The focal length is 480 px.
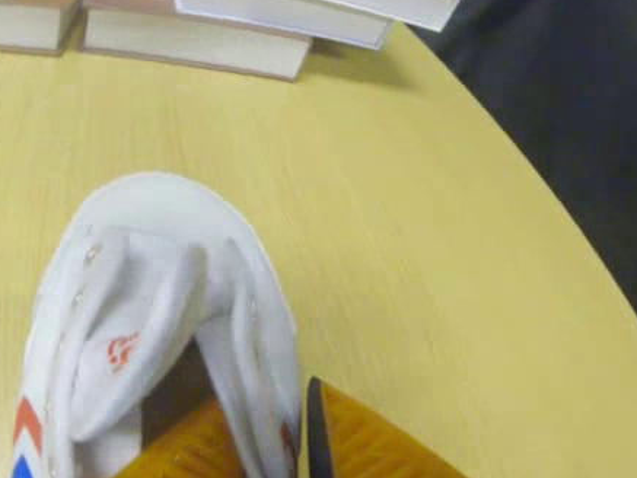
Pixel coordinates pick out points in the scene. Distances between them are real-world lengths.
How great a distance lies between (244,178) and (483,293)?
16.5 cm

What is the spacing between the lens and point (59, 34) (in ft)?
0.857

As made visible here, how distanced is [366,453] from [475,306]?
188 mm

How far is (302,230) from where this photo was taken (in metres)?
0.257

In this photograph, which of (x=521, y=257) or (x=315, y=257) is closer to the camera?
(x=315, y=257)

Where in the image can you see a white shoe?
(146, 305)

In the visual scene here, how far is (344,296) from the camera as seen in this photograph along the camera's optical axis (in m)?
0.240

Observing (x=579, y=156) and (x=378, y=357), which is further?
(x=579, y=156)

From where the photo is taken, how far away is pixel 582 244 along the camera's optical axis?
37.8 cm

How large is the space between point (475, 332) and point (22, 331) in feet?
0.749

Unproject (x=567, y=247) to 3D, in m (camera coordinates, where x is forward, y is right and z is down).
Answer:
(0.364, 0.209, 0.011)

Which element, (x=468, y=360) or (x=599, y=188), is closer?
(x=468, y=360)

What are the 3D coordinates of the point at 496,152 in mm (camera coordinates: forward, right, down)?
(411, 164, -89)

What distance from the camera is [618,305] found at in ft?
1.118

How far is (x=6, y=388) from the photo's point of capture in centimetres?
14.1

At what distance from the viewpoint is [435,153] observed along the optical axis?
36.4 cm

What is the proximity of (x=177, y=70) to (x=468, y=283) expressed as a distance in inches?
10.01

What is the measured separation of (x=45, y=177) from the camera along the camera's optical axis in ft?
0.685
